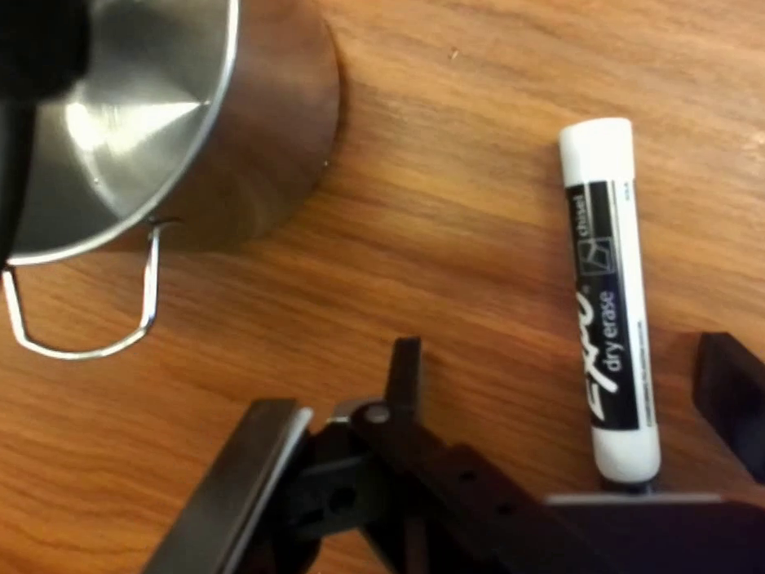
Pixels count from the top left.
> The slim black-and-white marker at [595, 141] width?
1.7 cm
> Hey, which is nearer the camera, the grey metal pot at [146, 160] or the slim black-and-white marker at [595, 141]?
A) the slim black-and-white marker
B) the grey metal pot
A)
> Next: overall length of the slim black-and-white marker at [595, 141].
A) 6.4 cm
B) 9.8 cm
B)
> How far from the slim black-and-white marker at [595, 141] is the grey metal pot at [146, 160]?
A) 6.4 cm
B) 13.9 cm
B)
